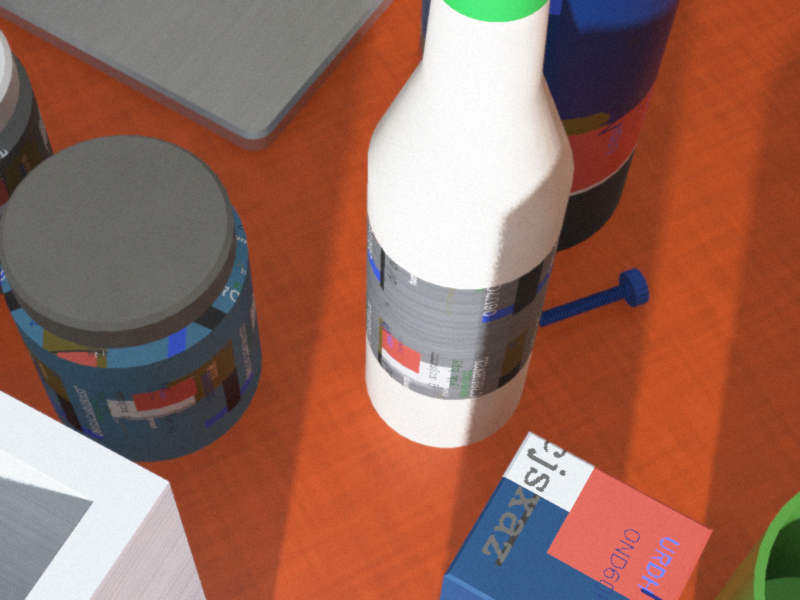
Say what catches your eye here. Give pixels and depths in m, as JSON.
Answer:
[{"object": "jar", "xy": [133, 295], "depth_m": 0.413}]

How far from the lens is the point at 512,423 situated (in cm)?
50.5

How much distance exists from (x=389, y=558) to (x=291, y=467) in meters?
0.05

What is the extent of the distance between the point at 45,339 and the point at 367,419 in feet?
0.43

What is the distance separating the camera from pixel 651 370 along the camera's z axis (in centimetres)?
51.8

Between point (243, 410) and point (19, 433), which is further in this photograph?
point (243, 410)

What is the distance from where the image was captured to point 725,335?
0.53 meters

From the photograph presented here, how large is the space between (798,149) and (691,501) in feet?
0.56

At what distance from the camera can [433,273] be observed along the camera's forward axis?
396 mm

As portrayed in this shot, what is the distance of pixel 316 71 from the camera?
57.1cm

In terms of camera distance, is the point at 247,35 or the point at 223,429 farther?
the point at 247,35

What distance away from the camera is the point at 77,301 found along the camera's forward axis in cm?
41.1

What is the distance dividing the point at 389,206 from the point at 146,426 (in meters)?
0.13

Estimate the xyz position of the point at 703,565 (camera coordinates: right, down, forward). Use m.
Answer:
(0.107, 0.094, 0.479)

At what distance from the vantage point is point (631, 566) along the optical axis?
0.29 meters

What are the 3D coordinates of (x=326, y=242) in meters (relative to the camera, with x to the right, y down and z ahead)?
(-0.029, -0.023, 0.542)

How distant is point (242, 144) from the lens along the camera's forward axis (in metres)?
0.56
